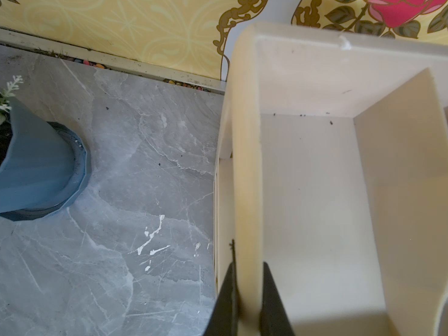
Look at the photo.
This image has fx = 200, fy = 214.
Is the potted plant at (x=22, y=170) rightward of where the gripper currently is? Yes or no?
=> No.
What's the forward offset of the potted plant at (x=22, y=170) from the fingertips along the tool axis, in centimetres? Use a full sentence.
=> Projected onto the approach axis, the distance from the fingertips to the potted plant at (x=22, y=170) comes to 11.5 centimetres.
